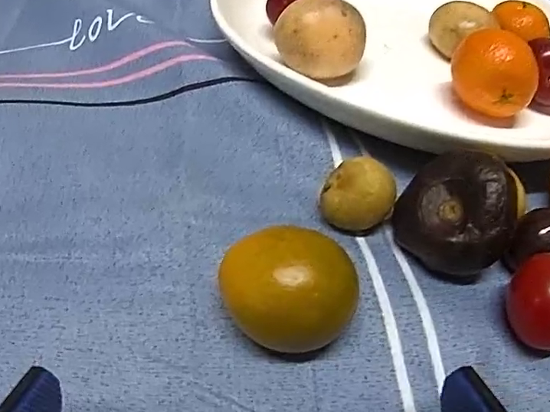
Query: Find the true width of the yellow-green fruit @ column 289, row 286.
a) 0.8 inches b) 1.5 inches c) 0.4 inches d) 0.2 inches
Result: b
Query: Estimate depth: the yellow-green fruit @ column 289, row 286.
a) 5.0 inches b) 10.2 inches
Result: a
